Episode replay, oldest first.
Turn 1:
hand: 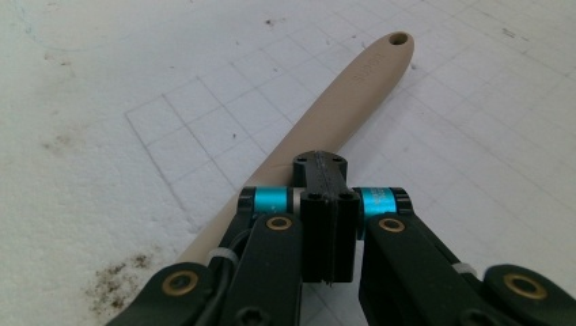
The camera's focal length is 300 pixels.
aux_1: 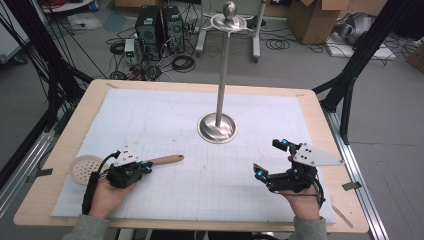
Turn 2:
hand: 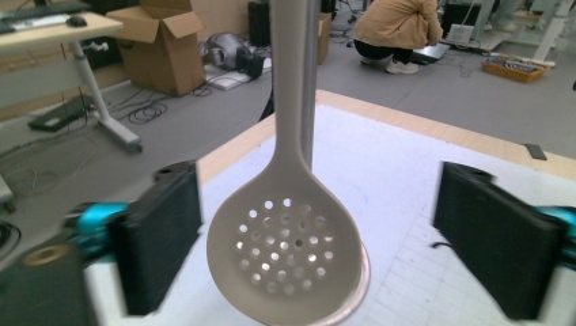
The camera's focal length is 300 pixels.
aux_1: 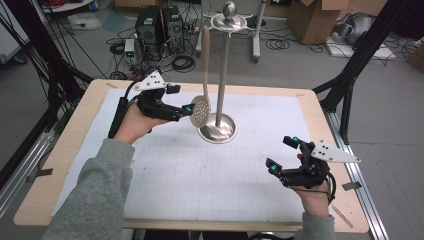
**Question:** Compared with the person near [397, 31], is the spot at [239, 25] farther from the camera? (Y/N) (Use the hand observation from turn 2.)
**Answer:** Y.

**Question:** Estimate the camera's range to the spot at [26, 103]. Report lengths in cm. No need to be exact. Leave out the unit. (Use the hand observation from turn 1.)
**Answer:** 14

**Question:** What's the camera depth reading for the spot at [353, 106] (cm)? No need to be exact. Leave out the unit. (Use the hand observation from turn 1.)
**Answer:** 11

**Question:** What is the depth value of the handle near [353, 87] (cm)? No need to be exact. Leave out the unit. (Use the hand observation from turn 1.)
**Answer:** 12

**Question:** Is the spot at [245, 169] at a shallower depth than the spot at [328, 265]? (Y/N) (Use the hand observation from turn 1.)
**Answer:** N.

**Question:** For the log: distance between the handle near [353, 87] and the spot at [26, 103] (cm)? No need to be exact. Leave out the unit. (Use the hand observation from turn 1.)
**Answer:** 16

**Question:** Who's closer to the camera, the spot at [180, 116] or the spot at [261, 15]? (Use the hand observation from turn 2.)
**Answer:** spot at [180, 116]

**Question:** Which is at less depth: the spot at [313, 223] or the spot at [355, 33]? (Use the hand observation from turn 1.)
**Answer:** spot at [313, 223]

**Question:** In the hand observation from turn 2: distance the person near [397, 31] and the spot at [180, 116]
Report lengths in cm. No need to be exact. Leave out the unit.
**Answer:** 168

